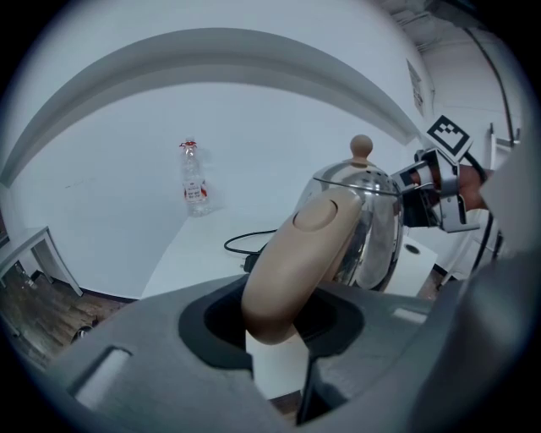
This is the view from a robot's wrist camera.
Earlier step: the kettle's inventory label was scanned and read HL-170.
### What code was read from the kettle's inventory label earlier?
The inventory label read HL-170.

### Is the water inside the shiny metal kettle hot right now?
I can't tell from a photo whether the kettle holds any water or how hot it is.

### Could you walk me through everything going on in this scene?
A gripper in the foreground is at the beige handle of a shiny metal kettle, while another mechanical device with a black-and-white square marker is near the kettle's far side. Behind them, a clear plastic bottle with red markings stands on a white table against a pale wall. A black cable lies on the table, and a wooden-looking floor shows at the lower left.

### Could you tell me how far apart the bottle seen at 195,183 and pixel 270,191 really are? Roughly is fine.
The distance separating the bottle seen at 195,183 and pixel 270,191 is roughly 32 cm.

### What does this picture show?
It shows a gripper at the beige handle of a shiny metal kettle, with a clear plastic bottle on a white table behind it.

